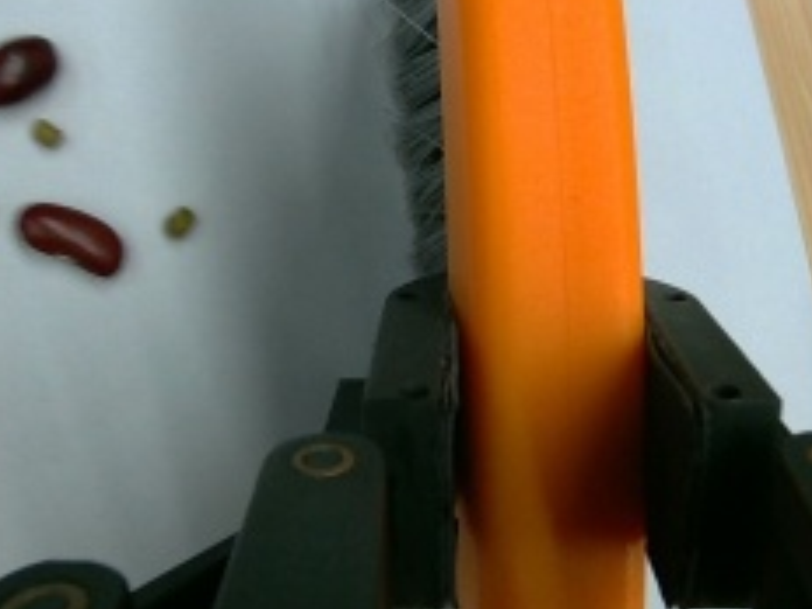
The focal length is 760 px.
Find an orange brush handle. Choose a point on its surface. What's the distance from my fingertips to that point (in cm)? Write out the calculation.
Where the fingertips would meet: at (527, 334), depth: about 11.2 cm
Orange brush handle: at (537, 124), depth: about 8.2 cm
Ahead = object depth - fingertip depth = 8.2 - 11.2 = -3.0 cm
Right of the fingertips: about -0.1 cm
Down from the fingertips: about -2.4 cm
Distance = sqrt(ahead^2 + right^2 + down^2) = sqrt((-3.0)^2 + (-0.1)^2 + (-2.4)^2) = 3.8 cm
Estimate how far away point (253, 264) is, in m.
0.137
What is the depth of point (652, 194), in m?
0.207
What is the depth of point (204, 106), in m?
0.134
